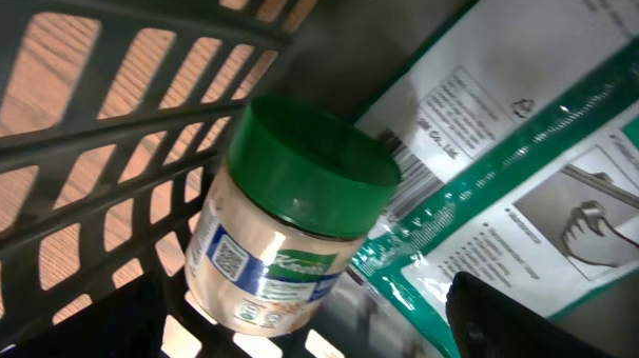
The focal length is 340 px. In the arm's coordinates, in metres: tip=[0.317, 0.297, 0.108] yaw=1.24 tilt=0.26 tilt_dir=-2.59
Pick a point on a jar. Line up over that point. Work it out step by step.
Jar: pixel (307, 178)
Going straight down, the gripper lands at: (314, 251)
Error right in the picture ~ -0.002 m
Error up in the picture ~ 0.027 m
Picture right, in the arm's axes = (cos(yaw), sin(yaw)) = (cos(1.24), sin(1.24)) = (0.325, 0.946)
Picture up, in the arm's axes = (-sin(yaw), cos(yaw)) = (-0.946, 0.325)
Move = error right * picture right + error up * picture up = -0.002 * (0.325, 0.946) + 0.027 * (-0.946, 0.325) = (-0.026, 0.007) m
New position = tip + move = (0.317, 0.297) + (-0.026, 0.007) = (0.291, 0.304) m
Length of the move = sqrt((-0.026)**2 + 0.007**2) = 0.027 m
Lined up to begin with (within 0.02 m)? 0.027 >= 0.02, so no
